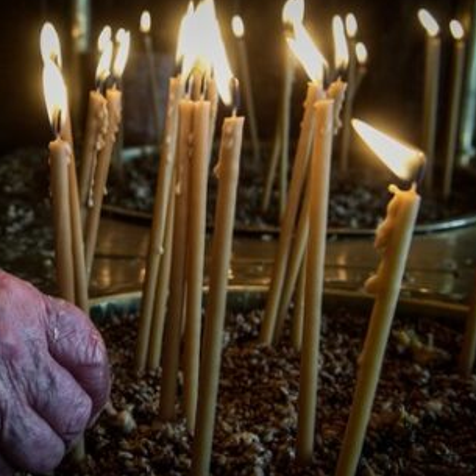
Length of the lit candle at pixel column 319, row 244? [m]

About 0.188 metres.

Depth reading at the lit candle at pixel column 319, row 244? [m]

The depth is 0.438 metres.

How broad is the lit candle at pixel column 319, row 244? [m]

Approximately 0.007 metres.

Depth reading at the thin candle at pixel column 198, row 194? [m]

Approximately 0.430 metres.

Based on this photo, what's the distance between the thin candle at pixel column 198, row 194 and the lit candle at pixel column 319, row 244? [m]

Close to 0.055 metres.

